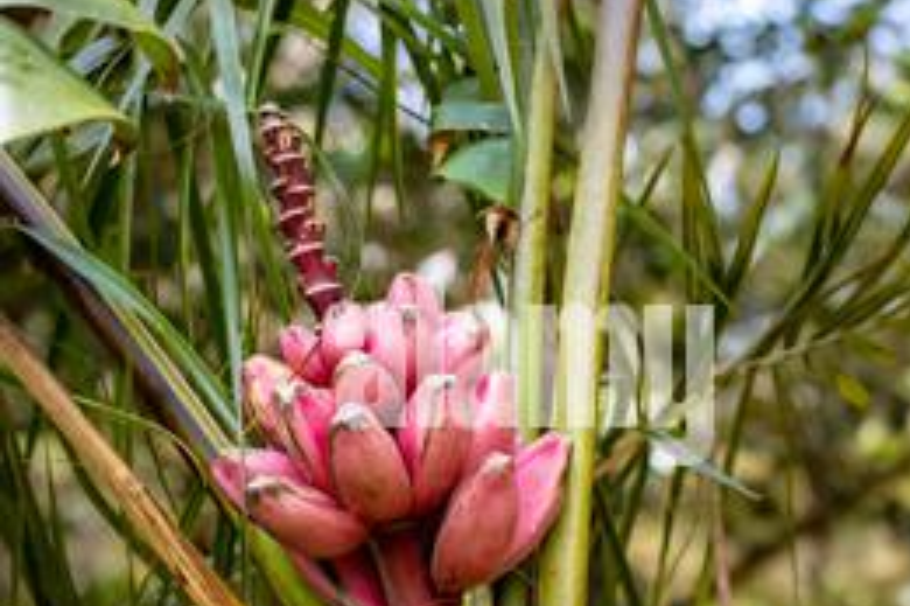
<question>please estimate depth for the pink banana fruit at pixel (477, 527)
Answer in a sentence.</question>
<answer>In this image, the depth of the pink banana fruit at pixel (477, 527) is roughly 1.44 m.</answer>
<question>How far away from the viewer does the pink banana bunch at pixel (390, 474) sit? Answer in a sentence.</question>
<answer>The depth at the pink banana bunch at pixel (390, 474) is 1.44 m.</answer>
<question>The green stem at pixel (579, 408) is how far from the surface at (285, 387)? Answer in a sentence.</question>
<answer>The direct distance between the surface at (285, 387) and the green stem at pixel (579, 408) works out to 0.15 m.</answer>
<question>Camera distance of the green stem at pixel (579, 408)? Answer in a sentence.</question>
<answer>Relative to the camera, the green stem at pixel (579, 408) sits at a depth of 1.50 m.</answer>
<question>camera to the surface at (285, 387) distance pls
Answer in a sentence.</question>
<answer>Along the camera's viewing axis, the surface at (285, 387) is 1.46 m out.</answer>
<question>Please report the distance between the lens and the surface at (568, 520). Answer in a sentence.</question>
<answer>The surface at (568, 520) lies at roughly 1.48 m from the camera.</answer>
